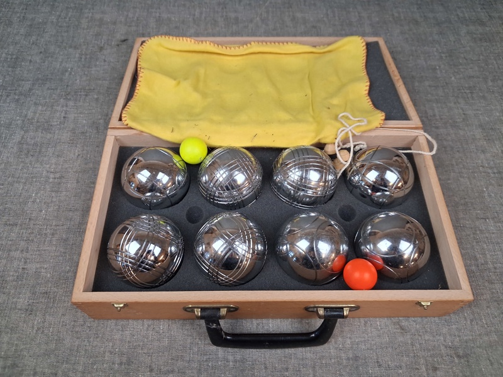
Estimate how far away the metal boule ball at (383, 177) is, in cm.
43.6
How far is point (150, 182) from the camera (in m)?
0.399
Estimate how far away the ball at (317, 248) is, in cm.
39.6
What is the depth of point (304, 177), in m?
0.399
